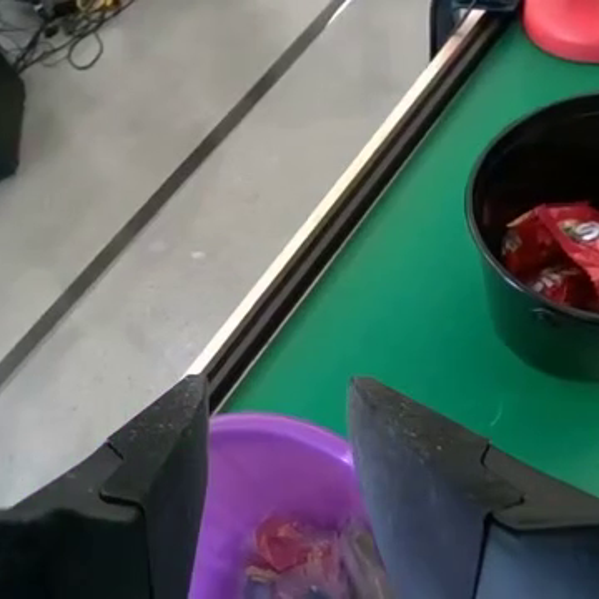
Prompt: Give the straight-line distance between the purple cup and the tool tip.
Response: 0.173 meters.

